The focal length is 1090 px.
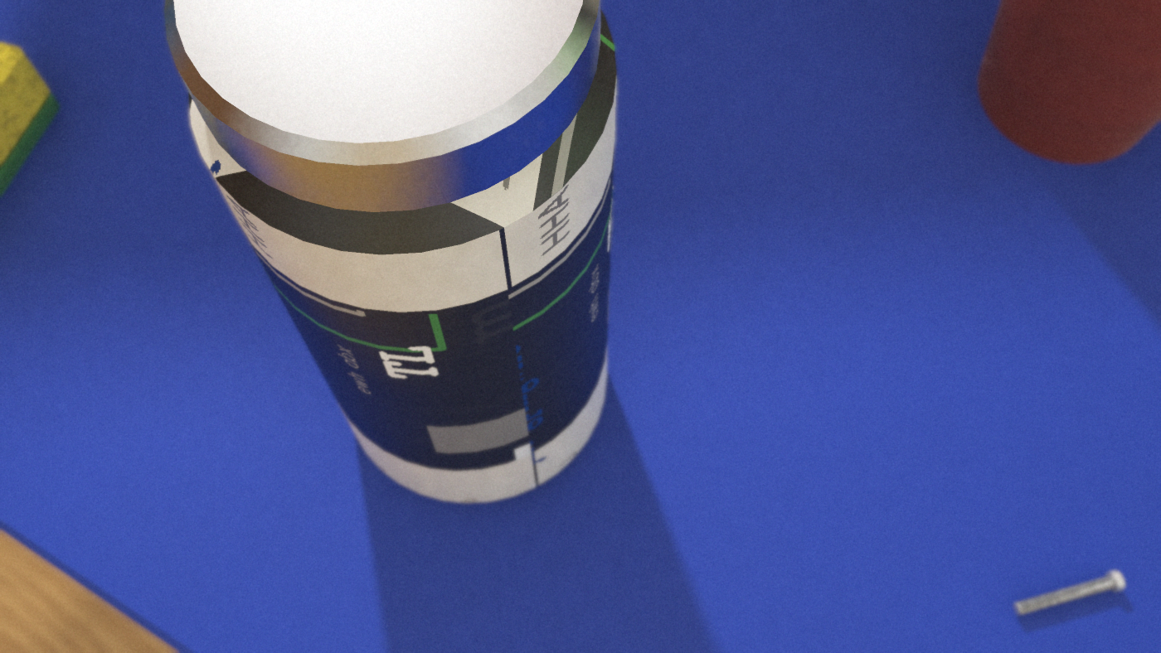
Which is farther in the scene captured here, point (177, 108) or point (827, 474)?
point (177, 108)

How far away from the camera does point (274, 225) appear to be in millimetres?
154

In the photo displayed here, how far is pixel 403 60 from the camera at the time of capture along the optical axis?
0.466 feet

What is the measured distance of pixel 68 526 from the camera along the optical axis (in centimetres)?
26.2

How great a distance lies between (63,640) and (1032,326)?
1.10 m

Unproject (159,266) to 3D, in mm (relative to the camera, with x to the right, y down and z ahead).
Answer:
(-113, -16, 294)

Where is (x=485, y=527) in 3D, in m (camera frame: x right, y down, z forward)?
(-0.023, 0.048, 0.261)

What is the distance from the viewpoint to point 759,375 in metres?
0.28

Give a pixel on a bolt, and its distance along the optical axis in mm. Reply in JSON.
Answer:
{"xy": [1072, 592], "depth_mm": 250}

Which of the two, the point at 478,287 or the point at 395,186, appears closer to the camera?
the point at 395,186

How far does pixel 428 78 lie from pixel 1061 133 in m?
0.21

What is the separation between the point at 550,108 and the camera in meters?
0.14

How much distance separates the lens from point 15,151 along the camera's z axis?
304 mm

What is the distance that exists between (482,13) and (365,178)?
0.090 feet

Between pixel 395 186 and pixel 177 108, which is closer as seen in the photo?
pixel 395 186

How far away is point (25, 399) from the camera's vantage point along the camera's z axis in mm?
277

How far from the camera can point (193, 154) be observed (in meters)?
0.31

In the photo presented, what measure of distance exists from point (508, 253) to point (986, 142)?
0.20 meters
